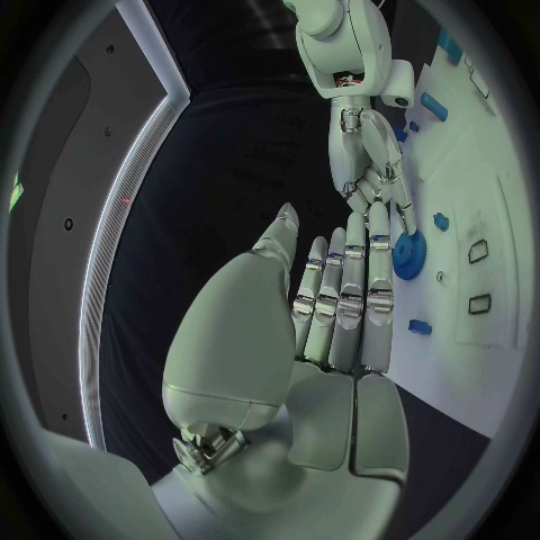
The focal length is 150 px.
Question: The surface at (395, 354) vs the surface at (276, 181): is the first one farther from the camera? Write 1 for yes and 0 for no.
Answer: 0

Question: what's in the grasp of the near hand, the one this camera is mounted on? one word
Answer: Nothing

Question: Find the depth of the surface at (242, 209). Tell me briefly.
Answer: Approximately 694 mm.

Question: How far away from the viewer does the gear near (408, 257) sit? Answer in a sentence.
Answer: That's 159 mm.

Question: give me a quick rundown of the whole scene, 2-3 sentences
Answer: A pale robotic hand with its fingers extended fills the middle of a round fisheye view, and a second robot arm and hand reach down from the top. To the right is a white work surface with a blue gear and several smaller blue parts on it. The background is mostly dark, with a bright light strip running down the left side.

